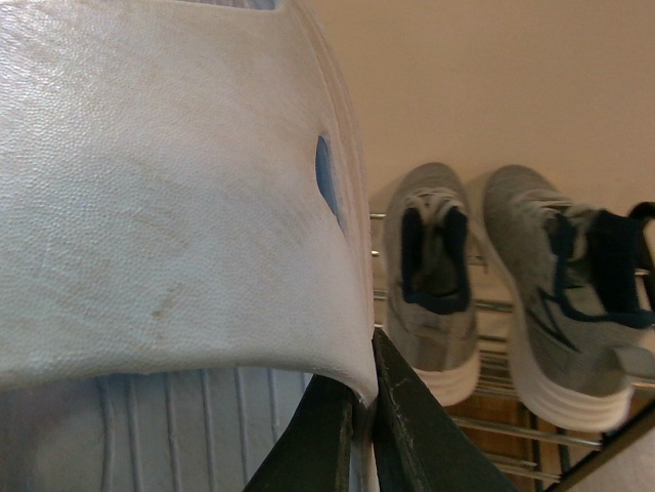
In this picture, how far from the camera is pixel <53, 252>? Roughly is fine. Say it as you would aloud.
Fifty-five millimetres
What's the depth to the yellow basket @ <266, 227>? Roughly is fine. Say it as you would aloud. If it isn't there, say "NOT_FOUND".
NOT_FOUND
